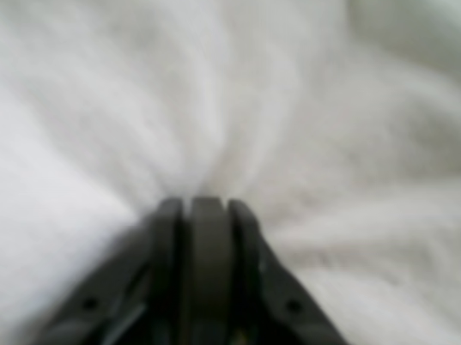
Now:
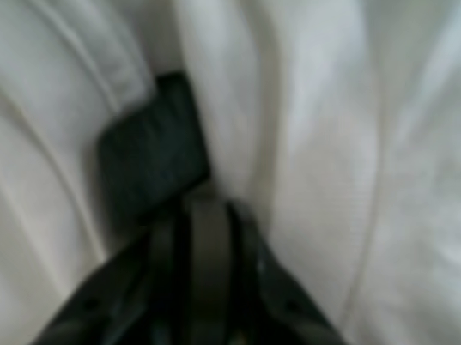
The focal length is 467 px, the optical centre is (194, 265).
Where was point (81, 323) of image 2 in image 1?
on the gripper
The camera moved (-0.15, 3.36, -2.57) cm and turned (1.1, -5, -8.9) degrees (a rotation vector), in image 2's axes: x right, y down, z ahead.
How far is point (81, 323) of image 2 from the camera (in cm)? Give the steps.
In image 1: it moves with the camera, so can't triangulate
Depth by eye: about 8.0 cm
